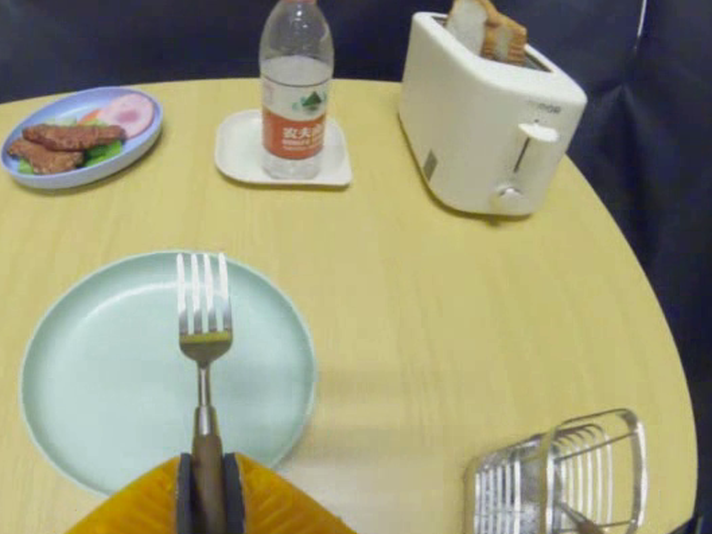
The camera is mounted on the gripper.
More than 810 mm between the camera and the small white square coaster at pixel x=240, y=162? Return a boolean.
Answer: False
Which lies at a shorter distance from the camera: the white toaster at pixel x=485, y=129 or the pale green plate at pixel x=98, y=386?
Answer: The pale green plate
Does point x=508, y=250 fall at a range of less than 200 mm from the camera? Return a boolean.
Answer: False
